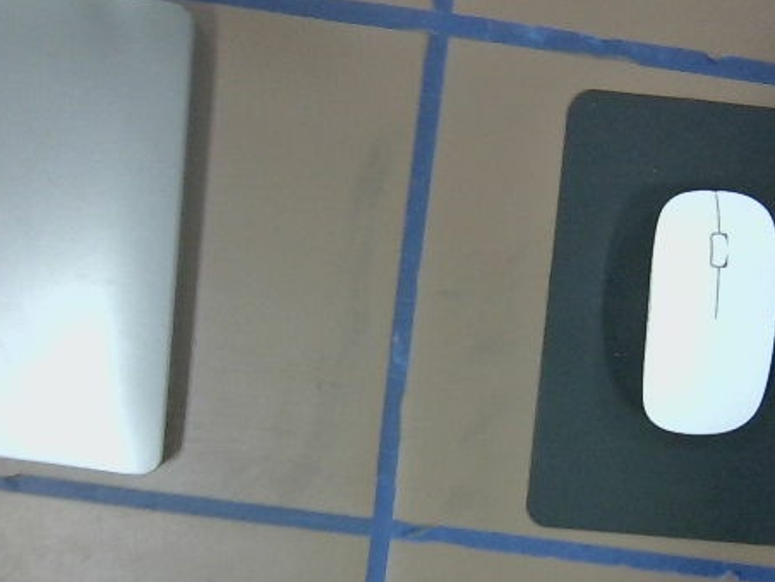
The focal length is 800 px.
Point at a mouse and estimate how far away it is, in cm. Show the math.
Position in the image: (712, 301)
Opposite edges: (702, 433), (722, 190)
Apparent size = √((722 − 702)² + (433 − 190)²) = 244 px
True size ≈ 11.2 cm
Distance = focal length × true size / apparent size = 800 × 11.2 / 244 = 36.7 cm
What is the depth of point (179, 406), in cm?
38.3
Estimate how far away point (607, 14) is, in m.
0.362
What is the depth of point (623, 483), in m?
0.395
